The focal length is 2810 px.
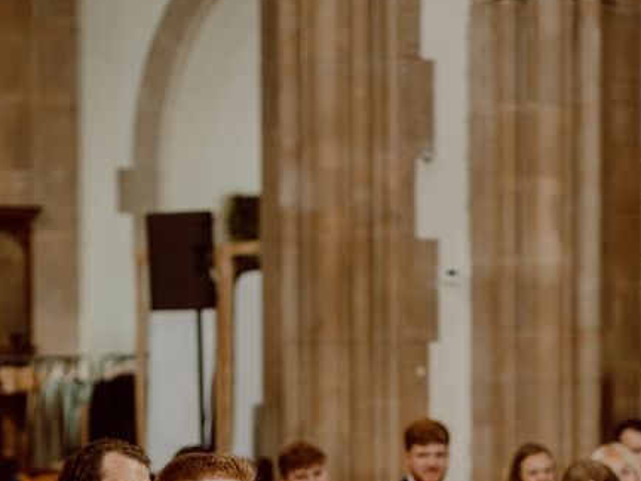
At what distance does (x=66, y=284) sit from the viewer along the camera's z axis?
21.0 m

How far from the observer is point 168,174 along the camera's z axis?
22.2 meters

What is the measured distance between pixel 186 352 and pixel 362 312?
8.95 ft

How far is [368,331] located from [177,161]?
375 inches

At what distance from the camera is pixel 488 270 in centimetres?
1303

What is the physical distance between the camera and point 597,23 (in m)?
12.9

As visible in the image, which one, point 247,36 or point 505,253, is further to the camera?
point 247,36

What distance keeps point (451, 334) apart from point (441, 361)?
0.44 ft

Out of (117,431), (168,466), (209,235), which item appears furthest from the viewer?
(117,431)

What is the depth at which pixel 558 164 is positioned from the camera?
12963 mm

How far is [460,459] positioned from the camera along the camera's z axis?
13.1 metres

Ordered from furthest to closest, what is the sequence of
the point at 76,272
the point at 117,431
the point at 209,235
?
the point at 76,272 > the point at 117,431 > the point at 209,235

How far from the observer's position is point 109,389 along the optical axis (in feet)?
58.3

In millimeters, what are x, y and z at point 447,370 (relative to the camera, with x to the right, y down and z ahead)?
(592, 606, 13124)

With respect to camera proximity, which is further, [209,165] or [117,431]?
[209,165]

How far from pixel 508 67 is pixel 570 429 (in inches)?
66.5

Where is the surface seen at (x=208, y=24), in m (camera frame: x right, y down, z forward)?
(-0.89, -1.71, 22.32)

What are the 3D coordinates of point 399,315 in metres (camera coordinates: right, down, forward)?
(0.37, 0.35, 13.01)

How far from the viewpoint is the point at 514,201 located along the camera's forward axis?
42.6ft

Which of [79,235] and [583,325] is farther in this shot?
[79,235]

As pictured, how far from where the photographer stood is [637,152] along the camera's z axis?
13395mm

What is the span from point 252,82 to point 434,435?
12303 mm

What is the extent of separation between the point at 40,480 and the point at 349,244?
335 cm
